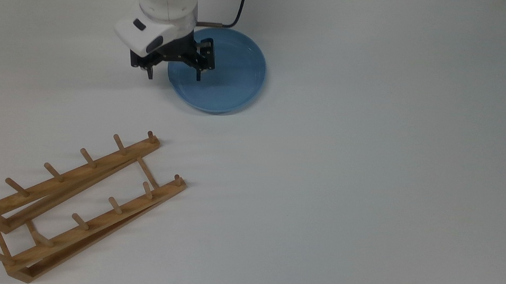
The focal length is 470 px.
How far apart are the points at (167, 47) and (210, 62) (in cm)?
10.8
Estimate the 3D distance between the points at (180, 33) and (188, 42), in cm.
5.0
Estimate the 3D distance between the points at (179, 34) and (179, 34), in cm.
0.1
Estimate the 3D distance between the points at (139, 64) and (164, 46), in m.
0.114
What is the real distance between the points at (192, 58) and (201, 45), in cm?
3.9
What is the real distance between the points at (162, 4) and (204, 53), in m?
0.172
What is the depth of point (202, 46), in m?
0.811
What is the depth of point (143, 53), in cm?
69.9
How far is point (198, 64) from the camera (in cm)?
84.5
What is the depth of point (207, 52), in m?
0.808
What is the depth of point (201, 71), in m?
0.875
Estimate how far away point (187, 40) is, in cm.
76.1
